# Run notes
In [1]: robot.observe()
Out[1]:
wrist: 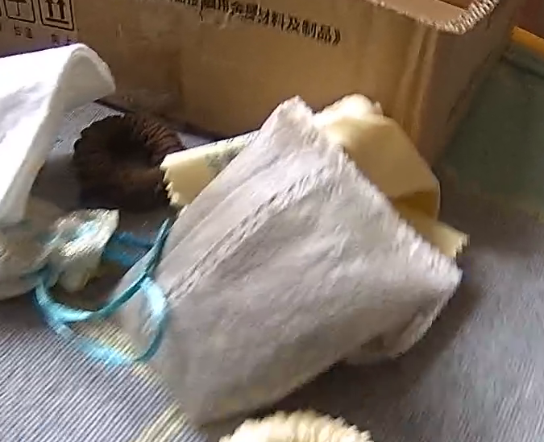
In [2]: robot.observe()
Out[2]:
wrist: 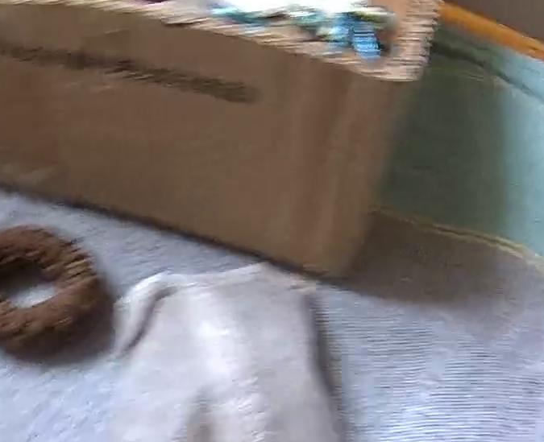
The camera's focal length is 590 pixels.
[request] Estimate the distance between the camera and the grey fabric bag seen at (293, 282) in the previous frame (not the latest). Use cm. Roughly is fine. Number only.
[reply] 14
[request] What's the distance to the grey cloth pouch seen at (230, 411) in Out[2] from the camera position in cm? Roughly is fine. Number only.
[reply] 13
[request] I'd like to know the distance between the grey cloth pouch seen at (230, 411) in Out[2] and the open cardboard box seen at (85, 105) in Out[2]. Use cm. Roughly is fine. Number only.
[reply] 9
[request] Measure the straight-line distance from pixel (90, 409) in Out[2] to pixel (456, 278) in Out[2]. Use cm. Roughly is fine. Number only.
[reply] 13
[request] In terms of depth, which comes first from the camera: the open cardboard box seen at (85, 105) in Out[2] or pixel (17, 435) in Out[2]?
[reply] pixel (17, 435) in Out[2]
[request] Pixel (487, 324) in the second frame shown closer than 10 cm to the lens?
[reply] No
